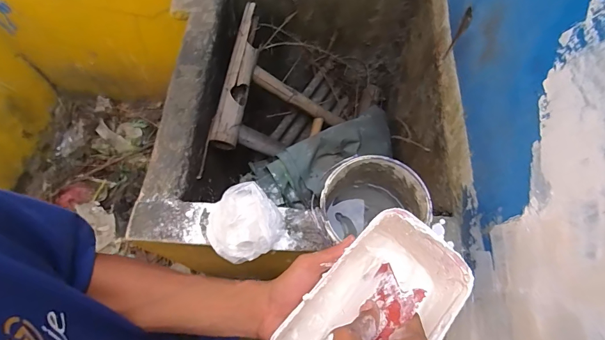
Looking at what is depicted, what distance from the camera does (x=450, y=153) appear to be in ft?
2.780

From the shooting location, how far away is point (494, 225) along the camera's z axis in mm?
628

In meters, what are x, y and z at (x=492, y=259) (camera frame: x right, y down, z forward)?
(0.333, 0.157, 0.622)

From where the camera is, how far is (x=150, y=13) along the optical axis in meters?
1.295

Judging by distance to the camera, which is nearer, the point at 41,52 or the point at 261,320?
the point at 261,320

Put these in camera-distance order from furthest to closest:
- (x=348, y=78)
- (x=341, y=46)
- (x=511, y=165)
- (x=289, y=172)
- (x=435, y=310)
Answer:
(x=348, y=78), (x=341, y=46), (x=289, y=172), (x=511, y=165), (x=435, y=310)

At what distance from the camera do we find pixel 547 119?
49.2 centimetres

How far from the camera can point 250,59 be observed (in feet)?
3.581

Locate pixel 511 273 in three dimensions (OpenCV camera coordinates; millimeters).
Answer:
(328, 163, 557)

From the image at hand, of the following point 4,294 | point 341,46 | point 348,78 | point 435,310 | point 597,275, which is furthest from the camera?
point 348,78

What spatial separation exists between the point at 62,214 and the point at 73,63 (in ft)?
4.985

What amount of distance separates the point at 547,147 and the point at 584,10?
17.4 cm

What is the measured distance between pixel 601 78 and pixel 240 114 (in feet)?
2.716

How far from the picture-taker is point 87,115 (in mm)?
1844

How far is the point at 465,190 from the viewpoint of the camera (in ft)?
2.471

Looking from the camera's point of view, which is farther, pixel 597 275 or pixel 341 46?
pixel 341 46

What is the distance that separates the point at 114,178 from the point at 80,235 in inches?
57.94

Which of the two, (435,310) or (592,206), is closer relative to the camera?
(435,310)

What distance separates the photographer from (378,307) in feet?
1.005

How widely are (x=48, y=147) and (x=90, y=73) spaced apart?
0.453 meters

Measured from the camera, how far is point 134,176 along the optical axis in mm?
1608

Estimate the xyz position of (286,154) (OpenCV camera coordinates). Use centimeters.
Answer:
(-4.9, -4.5, 106.6)

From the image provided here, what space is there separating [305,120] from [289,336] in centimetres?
116.2
